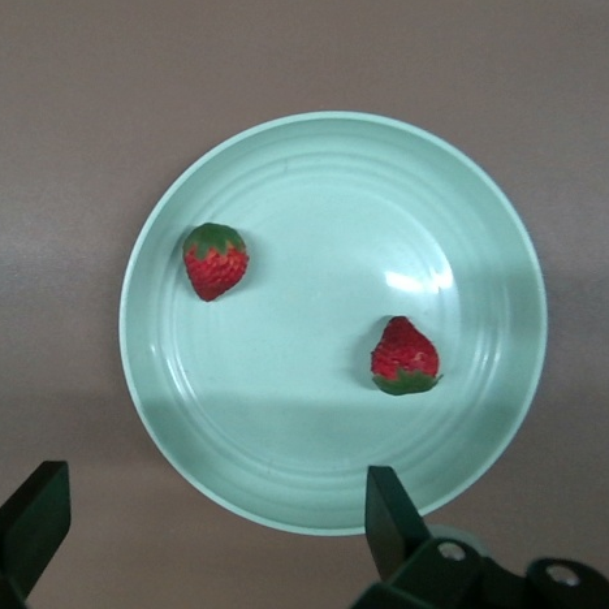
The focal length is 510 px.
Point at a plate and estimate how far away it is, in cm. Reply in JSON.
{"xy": [366, 219], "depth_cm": 25.0}
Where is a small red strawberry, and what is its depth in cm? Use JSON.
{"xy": [215, 257], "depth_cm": 22.6}
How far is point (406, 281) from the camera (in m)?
0.252
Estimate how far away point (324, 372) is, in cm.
25.6
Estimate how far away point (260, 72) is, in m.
0.254
